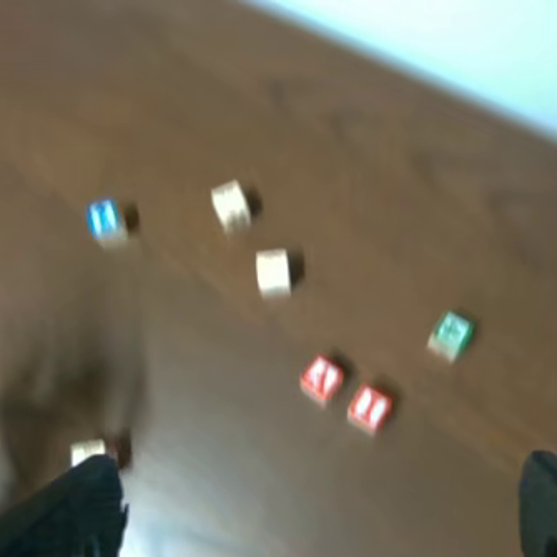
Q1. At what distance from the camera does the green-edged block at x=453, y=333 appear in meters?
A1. 0.50 m

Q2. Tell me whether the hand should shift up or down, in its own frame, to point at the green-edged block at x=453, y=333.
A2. down

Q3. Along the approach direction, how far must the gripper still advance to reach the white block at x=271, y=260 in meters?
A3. 0.43 m

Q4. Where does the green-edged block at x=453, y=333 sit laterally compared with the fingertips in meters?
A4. right by 0.13 m

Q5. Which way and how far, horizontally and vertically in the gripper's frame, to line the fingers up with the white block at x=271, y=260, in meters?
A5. left by 0.04 m, down by 0.12 m

